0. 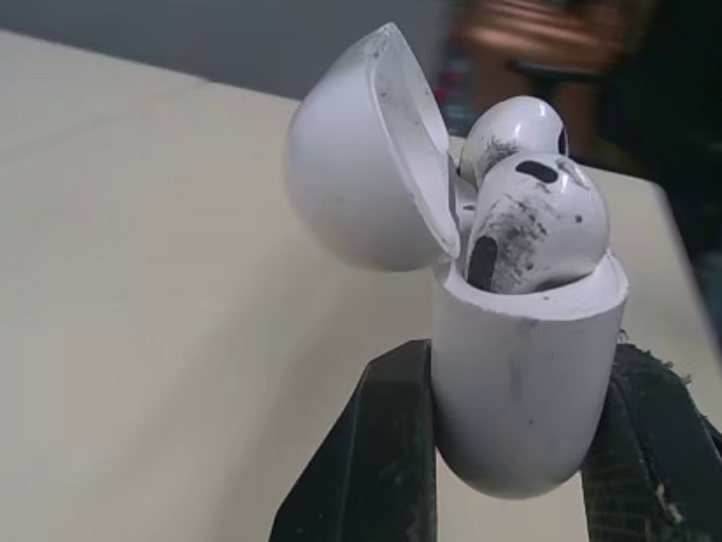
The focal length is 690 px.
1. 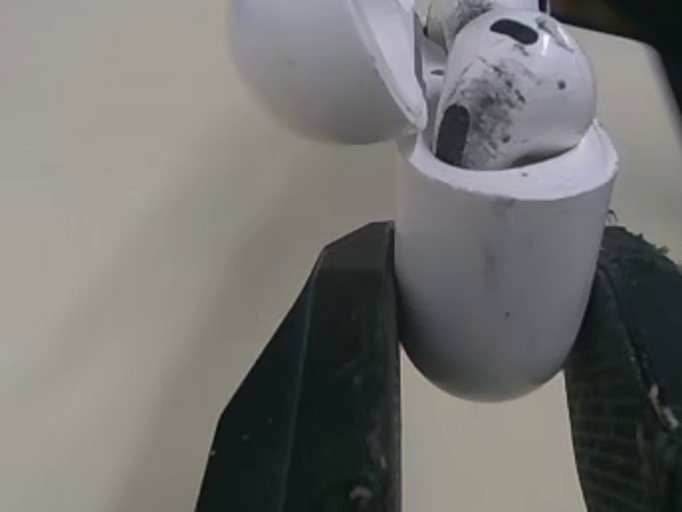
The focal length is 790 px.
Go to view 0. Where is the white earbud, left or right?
right
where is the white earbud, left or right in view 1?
right
